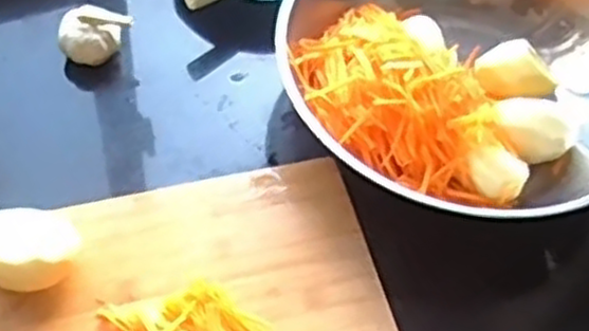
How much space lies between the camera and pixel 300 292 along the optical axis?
23.31 inches

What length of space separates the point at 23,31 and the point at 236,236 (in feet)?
0.981

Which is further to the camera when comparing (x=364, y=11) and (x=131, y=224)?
(x=364, y=11)

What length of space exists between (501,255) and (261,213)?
19.1 cm

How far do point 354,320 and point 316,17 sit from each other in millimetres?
300

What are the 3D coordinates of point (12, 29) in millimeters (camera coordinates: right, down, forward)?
(-263, -127, 740)

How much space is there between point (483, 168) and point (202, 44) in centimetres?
29.7

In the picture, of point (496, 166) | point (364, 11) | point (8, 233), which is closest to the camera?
point (8, 233)

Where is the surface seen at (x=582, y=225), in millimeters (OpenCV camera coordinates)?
(222, 48, 644)

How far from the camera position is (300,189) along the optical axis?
0.633m

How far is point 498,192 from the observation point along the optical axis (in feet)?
2.115

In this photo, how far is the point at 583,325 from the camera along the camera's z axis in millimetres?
628

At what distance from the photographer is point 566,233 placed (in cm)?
64.4

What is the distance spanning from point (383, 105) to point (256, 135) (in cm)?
12.0

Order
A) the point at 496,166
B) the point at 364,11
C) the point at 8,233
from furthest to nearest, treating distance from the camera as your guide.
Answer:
the point at 364,11
the point at 496,166
the point at 8,233

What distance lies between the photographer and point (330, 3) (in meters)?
0.758

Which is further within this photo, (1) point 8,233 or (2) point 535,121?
(2) point 535,121

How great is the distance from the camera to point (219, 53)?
2.571ft

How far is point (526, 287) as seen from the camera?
0.637 m

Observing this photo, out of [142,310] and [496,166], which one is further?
[496,166]

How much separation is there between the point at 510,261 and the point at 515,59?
17.4 centimetres

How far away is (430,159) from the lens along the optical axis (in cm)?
63.5

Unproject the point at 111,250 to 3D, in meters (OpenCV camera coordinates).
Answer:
(-0.136, 0.063, 0.586)
